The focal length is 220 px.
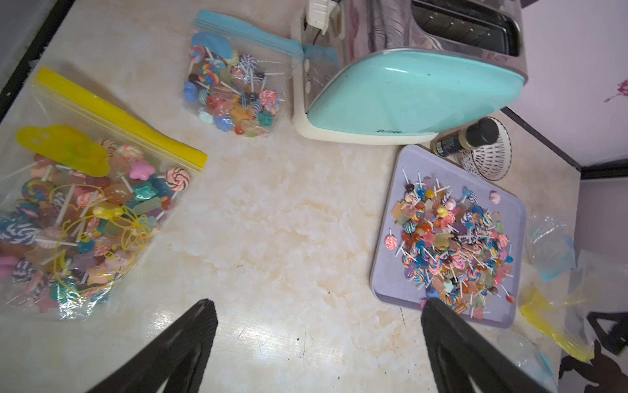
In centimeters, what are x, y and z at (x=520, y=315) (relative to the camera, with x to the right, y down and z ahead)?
(46.0, 26.4, 49.1)

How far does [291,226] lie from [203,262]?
0.12m

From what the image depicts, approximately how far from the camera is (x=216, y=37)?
11.47 inches

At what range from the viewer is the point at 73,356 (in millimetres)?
244

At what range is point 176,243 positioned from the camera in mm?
282

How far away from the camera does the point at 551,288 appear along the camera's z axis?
532 millimetres

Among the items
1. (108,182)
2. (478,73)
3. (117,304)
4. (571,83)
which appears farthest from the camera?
(571,83)

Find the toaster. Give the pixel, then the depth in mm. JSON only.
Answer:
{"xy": [408, 91], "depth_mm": 226}

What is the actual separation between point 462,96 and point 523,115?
0.47 metres

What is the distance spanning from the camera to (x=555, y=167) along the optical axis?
1.869 ft

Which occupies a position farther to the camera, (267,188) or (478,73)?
(267,188)

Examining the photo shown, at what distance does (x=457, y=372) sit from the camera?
0.08 meters

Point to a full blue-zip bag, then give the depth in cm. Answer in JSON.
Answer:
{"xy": [234, 91], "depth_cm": 30.3}

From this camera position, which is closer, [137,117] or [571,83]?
[137,117]

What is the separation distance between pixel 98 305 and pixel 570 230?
97.5 centimetres

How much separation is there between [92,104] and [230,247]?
21.6cm

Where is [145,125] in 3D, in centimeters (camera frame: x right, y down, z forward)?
(-21.0, -7.4, 27.0)

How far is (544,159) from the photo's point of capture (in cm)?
55.7

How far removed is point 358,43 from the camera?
195 mm

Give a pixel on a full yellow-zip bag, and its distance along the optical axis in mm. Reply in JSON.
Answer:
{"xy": [84, 217], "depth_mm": 222}
